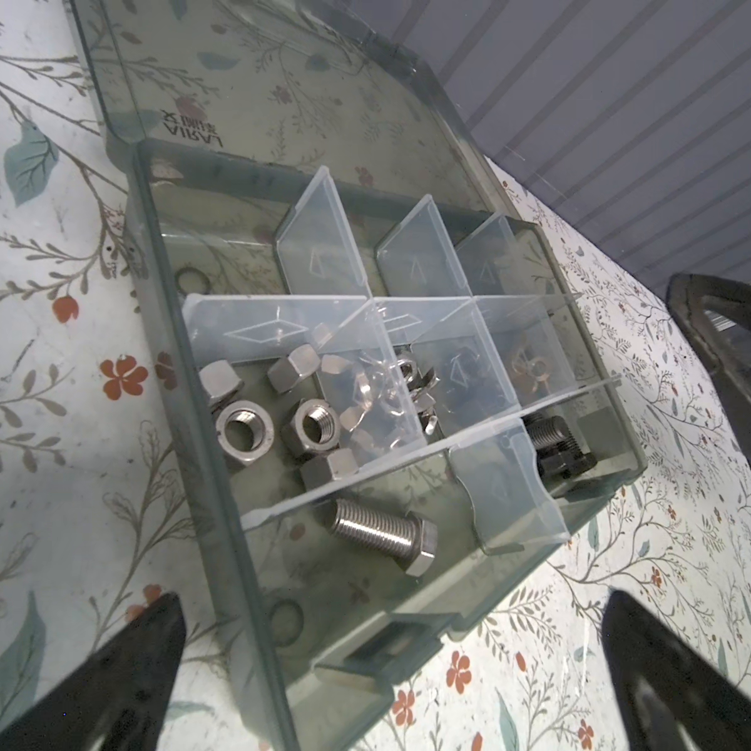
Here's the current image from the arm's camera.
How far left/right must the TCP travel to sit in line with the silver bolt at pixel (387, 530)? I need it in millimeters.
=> Maybe 2 millimeters to the left.
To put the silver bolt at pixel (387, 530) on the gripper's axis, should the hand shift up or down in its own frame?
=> Move the gripper down.
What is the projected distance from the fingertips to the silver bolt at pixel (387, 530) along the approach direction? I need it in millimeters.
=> 75 millimeters forward.
